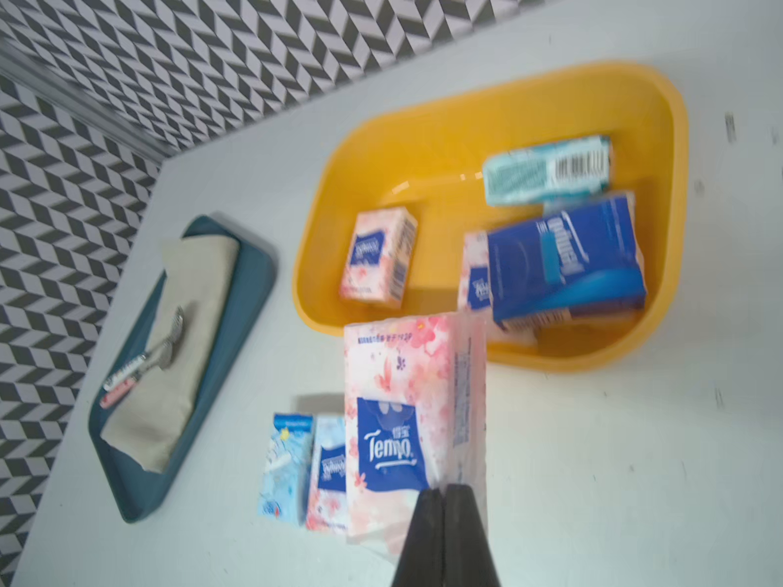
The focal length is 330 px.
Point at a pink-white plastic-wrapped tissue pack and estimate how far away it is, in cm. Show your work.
Pixel: (385, 231)
Edge pixels: (369, 301), (388, 208)
Apparent span = sqrt((388 - 369)^2 + (301 - 208)^2) = 95 px
Actual span: about 7.3 cm
Depth = focal length * actual span / apparent span = 330 * 7.3 / 95 = 25.4 cm
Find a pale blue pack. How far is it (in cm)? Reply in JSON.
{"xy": [282, 501], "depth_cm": 24.3}
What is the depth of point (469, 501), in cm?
8.0
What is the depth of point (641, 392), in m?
0.190
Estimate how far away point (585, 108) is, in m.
0.199
